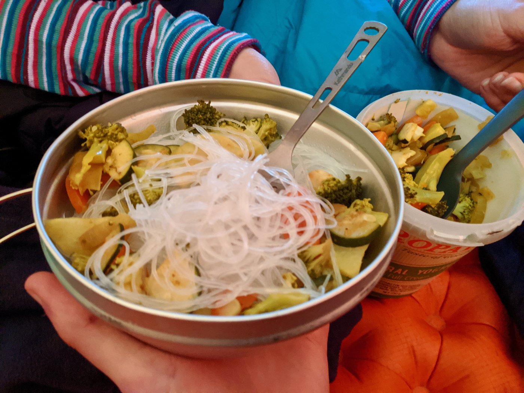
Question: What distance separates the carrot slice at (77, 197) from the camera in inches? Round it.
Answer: 8in

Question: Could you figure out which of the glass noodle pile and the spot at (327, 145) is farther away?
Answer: the spot at (327, 145)

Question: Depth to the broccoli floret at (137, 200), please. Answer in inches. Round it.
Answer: 8in

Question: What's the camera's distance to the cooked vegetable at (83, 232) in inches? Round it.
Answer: 7in

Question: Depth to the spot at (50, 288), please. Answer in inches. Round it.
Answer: 9in

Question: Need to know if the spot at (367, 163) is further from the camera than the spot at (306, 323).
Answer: yes

